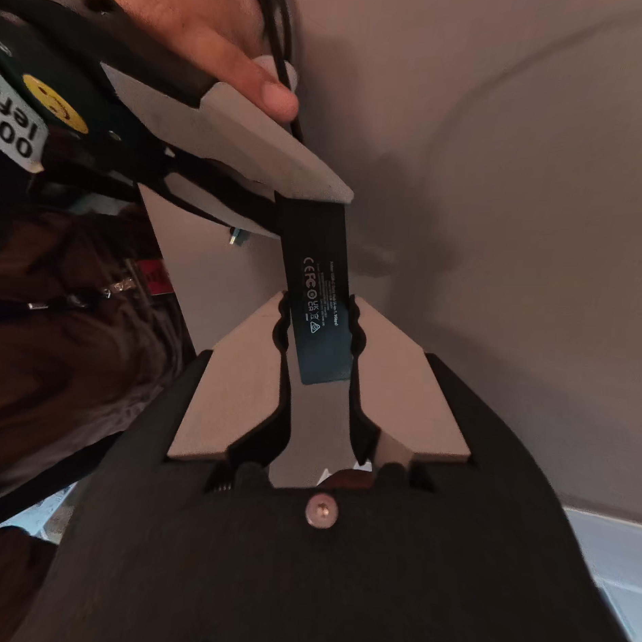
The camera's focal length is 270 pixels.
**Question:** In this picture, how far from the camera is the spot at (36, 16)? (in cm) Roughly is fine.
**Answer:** 9

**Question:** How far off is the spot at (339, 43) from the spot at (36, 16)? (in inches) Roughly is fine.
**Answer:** 6

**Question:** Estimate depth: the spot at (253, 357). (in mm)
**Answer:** 91

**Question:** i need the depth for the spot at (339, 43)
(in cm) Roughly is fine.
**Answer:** 18

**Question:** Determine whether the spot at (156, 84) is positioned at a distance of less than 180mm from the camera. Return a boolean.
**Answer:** True

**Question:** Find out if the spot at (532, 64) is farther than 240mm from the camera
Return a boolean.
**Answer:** False

